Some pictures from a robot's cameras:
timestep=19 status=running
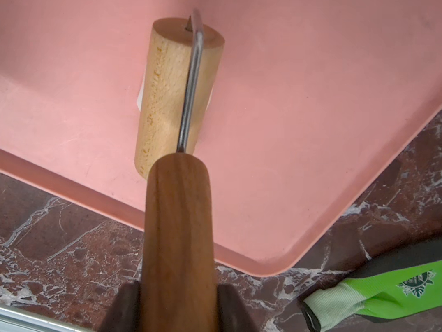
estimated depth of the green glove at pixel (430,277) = 0.362 m
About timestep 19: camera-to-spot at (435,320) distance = 0.445 m
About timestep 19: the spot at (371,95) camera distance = 0.242 m
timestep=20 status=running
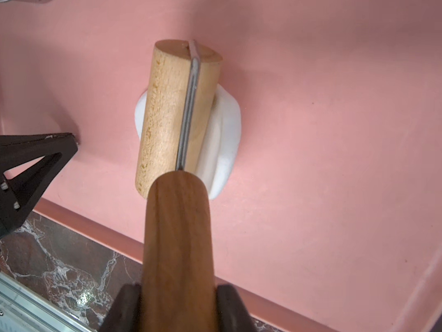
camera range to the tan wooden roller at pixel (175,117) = 0.144 m
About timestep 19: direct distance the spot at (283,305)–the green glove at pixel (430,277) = 0.162 m
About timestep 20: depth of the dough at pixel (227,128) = 0.166 m
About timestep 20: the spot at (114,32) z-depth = 0.183 m
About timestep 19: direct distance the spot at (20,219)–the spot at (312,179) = 0.263 m
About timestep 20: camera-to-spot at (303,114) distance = 0.175 m
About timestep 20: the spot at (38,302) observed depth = 0.366 m
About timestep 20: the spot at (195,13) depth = 0.166 m
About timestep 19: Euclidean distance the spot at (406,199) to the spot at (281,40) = 0.212 m
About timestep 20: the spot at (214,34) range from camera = 0.168 m
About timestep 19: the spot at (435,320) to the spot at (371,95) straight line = 0.354 m
